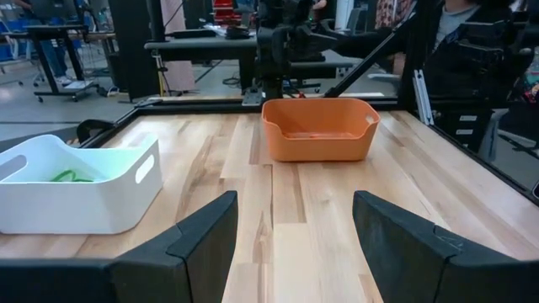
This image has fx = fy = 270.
Input: Sideways distance, fingertips to the white basket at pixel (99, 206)?
Output: 20.9 centimetres to the left
Input: How far does the camera sit from the white basket?
Output: 31.1 centimetres
Input: Which vertical adjustment, up or down in the camera picture, aims the jaws straight at the white basket?
Output: Down
